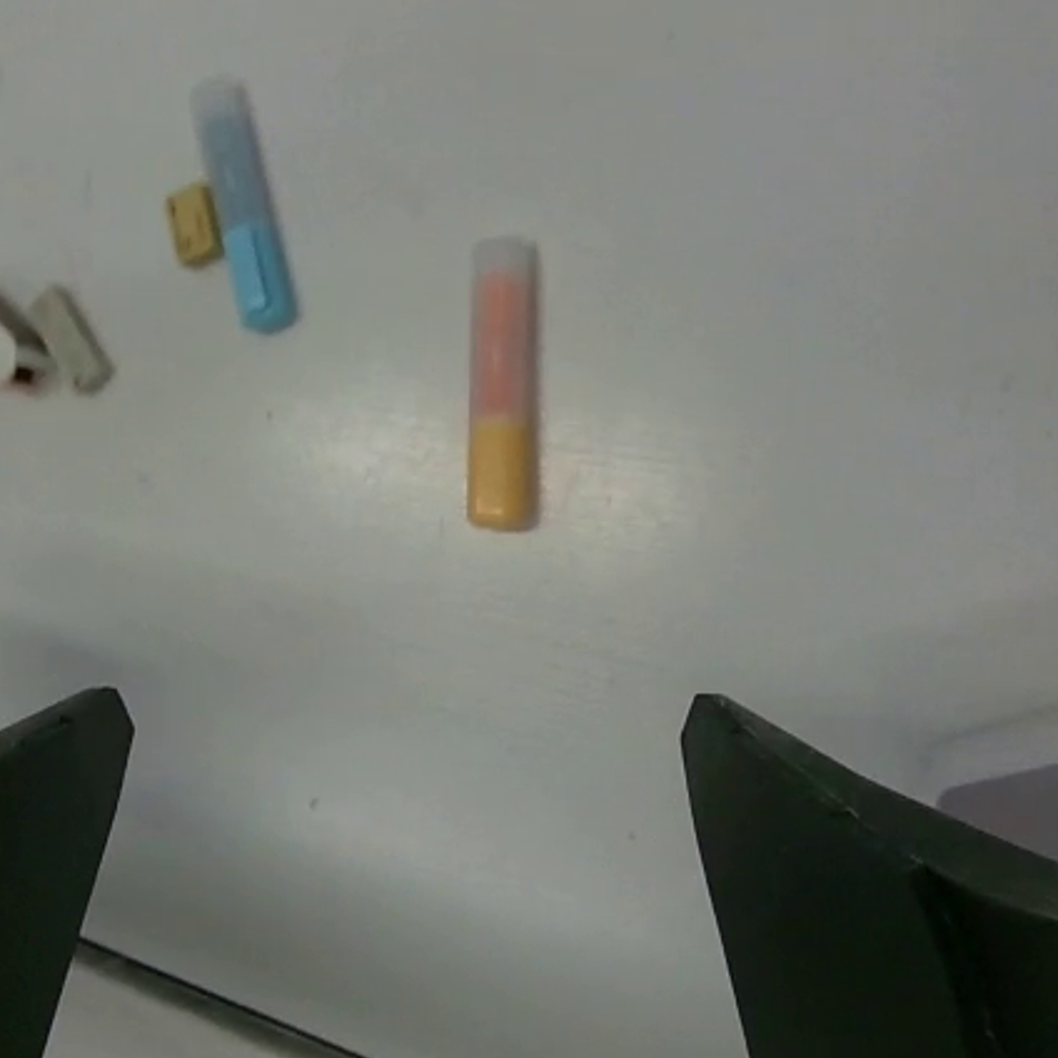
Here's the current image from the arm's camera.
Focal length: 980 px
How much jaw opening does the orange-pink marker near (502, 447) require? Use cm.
Approximately 2.5 centimeters.
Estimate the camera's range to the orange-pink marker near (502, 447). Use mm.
Approximately 394 millimeters.
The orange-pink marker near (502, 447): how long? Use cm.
Approximately 12.0 centimeters.
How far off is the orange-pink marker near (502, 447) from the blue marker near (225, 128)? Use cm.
Approximately 20.2 centimeters.
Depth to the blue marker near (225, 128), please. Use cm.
Approximately 44.3 centimeters.
